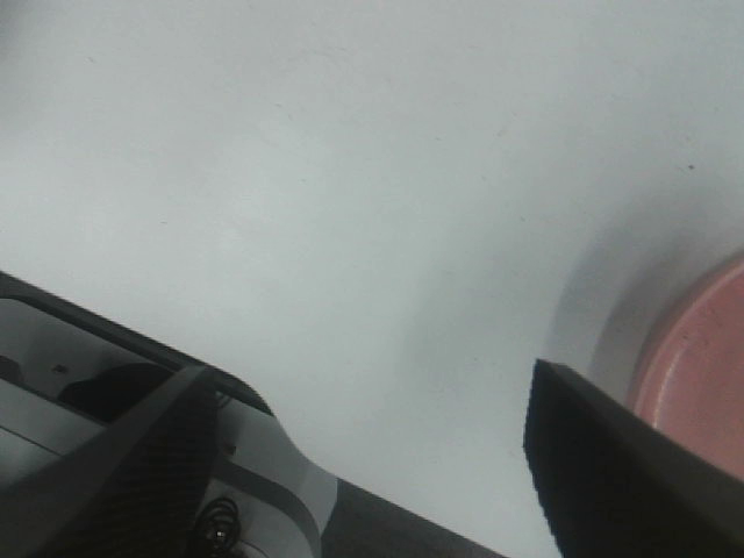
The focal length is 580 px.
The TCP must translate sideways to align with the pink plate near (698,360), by 0.154 m right.
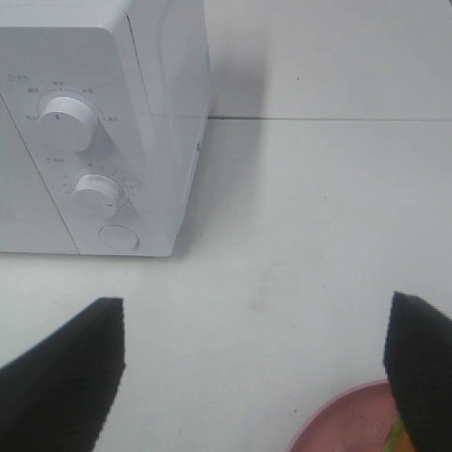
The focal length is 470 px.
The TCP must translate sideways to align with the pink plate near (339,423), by 0.067 m right.
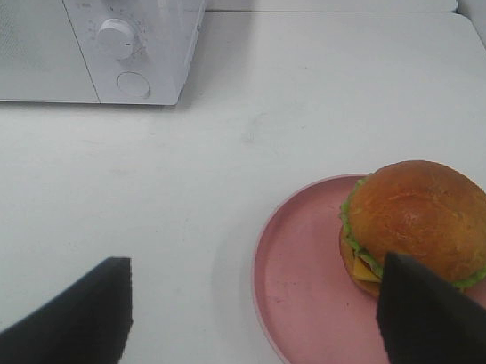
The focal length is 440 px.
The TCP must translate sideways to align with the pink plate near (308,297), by 0.050 m right.
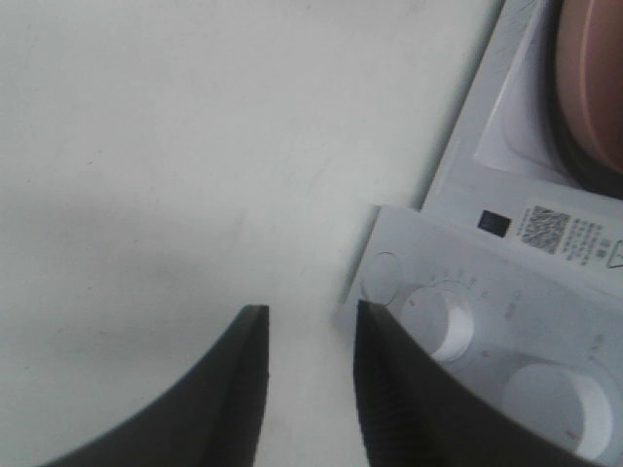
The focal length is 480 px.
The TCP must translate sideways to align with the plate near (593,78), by 0.191 m right.
